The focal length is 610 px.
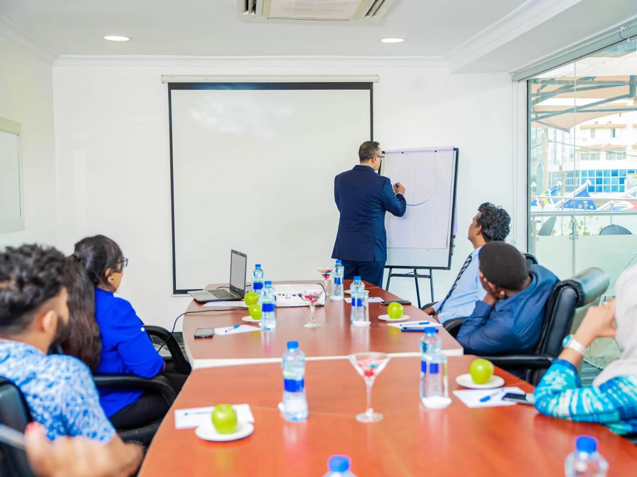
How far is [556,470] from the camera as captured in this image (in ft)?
4.42

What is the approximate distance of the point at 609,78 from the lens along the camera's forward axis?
453cm

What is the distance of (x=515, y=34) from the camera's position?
4.50 m

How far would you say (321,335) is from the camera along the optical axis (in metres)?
2.72

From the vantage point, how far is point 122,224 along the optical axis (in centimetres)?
587

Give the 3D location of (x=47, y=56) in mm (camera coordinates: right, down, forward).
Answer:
(-2388, -1607, 5464)

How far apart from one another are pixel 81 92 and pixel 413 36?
122 inches

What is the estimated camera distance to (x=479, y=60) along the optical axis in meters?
5.33

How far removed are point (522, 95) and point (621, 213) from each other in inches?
77.6

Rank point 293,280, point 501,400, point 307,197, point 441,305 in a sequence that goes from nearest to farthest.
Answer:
point 501,400, point 441,305, point 293,280, point 307,197

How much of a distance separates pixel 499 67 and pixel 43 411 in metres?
5.28

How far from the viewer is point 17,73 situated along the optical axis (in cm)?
491

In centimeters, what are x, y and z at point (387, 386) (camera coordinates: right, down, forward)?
(22, 48, 197)

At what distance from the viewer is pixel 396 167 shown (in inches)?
230

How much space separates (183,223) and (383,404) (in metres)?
4.40

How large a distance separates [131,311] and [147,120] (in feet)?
12.1

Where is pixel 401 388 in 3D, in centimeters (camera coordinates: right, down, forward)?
(26, 48, 195)

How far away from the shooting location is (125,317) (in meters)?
2.46

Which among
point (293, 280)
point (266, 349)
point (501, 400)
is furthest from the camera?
point (293, 280)

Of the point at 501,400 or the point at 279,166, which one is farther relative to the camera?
the point at 279,166

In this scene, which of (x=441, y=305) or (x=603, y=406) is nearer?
(x=603, y=406)

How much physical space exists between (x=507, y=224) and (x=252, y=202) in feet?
9.78

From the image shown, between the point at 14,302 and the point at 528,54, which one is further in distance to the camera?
the point at 528,54
